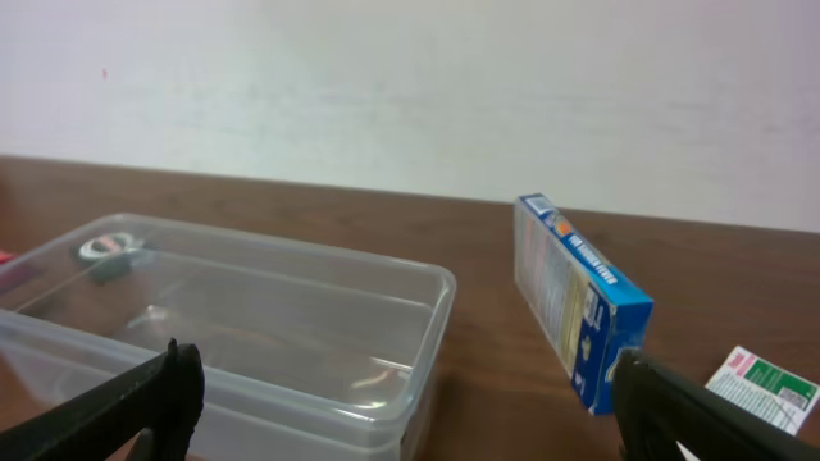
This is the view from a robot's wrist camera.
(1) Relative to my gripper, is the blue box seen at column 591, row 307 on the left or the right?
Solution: Right, I think.
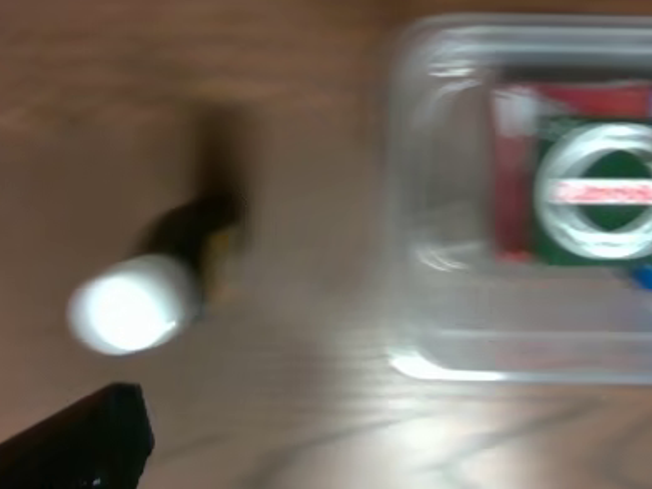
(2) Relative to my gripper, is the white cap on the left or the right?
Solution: Left, I think.
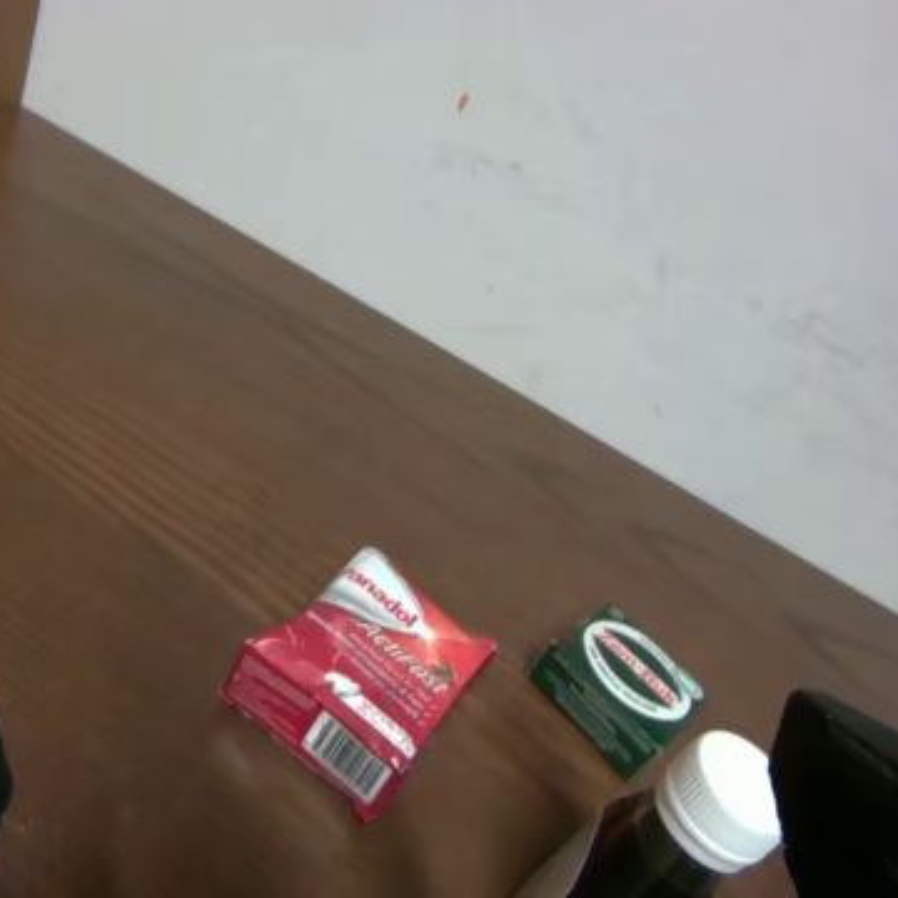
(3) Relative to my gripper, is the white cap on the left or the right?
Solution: Right, I think.
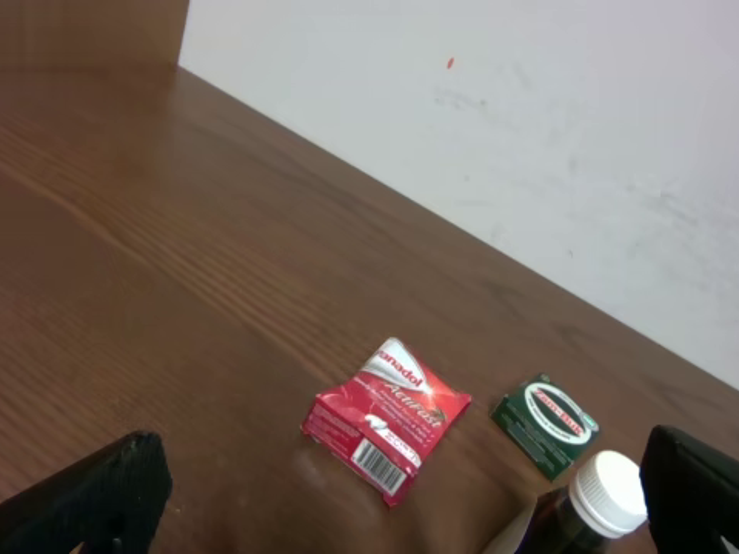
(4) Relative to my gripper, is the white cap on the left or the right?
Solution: Right, I think.
